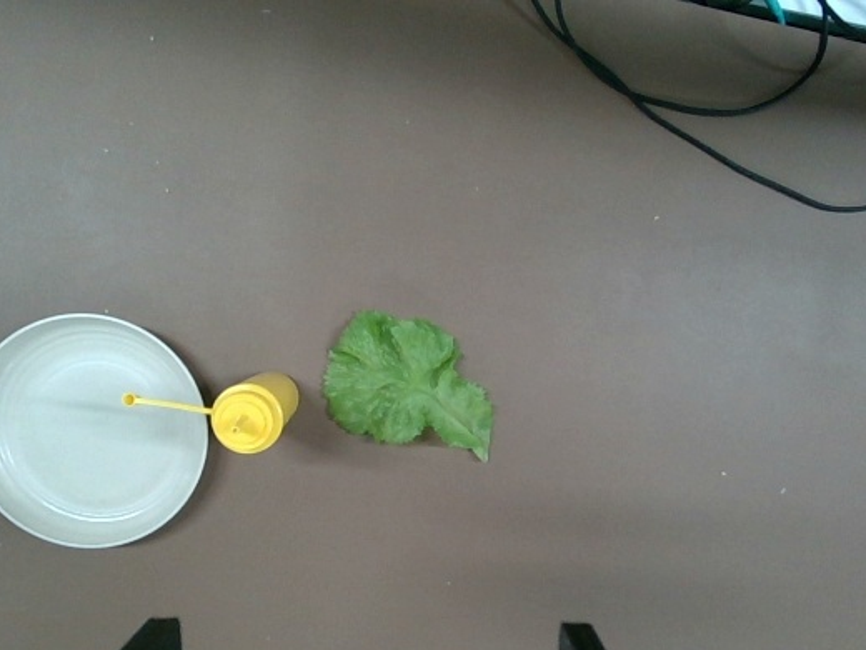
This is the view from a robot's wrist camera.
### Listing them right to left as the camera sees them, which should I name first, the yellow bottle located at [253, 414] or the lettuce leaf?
the lettuce leaf

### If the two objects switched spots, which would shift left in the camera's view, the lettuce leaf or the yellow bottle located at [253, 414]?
the lettuce leaf

